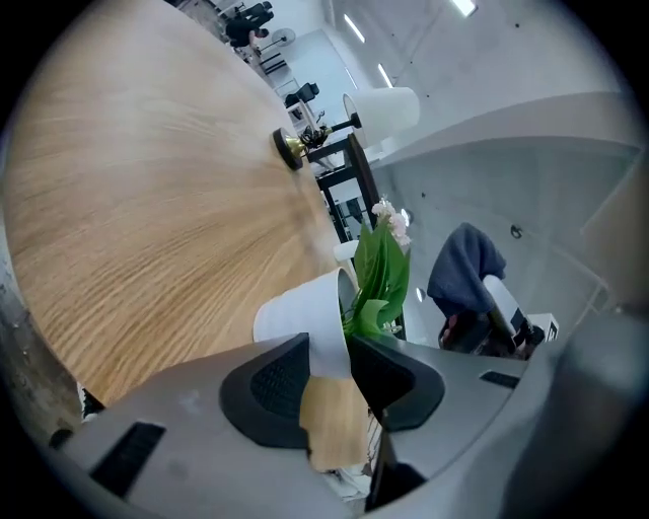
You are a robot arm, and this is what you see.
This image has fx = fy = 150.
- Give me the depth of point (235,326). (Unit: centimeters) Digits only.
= 11.9
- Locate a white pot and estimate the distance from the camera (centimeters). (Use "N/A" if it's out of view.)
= (301,312), 11.7 centimetres
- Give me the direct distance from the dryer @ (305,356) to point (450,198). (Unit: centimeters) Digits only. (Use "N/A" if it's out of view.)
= N/A
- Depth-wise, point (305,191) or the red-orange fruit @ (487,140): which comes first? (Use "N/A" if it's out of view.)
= N/A
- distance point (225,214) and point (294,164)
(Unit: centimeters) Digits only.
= 32.2
